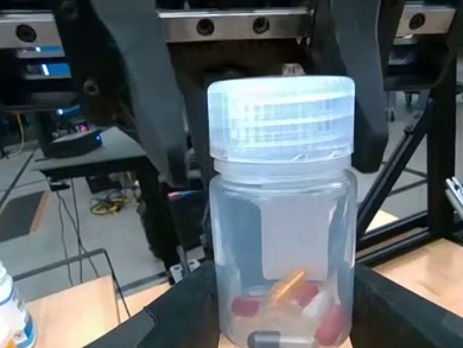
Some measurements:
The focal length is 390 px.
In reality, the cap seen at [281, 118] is 1.6 centimeters wide.
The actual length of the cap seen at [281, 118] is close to 3.0 centimeters.
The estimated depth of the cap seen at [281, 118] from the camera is 7.4 centimeters.
